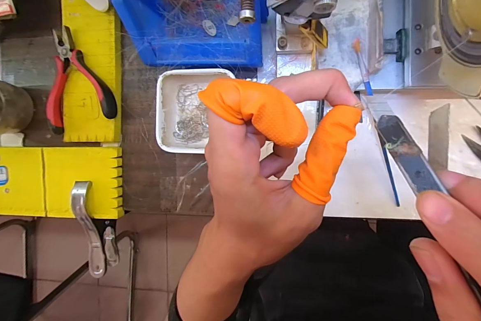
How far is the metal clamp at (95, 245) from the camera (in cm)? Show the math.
Edges: (77, 181), (103, 275)
Physical span across the line of sight ≈ 11.5 cm
Span in the image = √((103 - 77)² + (275 - 181)²) = 98 px
Focal length ≈ 260 px
Depth = focal length × physical span / span in the image = 260 × 11.5 / 98 = 30.5 cm
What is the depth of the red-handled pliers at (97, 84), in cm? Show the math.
Edges: (62, 25), (62, 134)
Physical span across the line of sight ≈ 11.9 cm
Span in the image = 134 - 25 = 109 px
Depth = focal length × physical span / span in the image = 260 × 11.9 / 109 = 28.4 cm
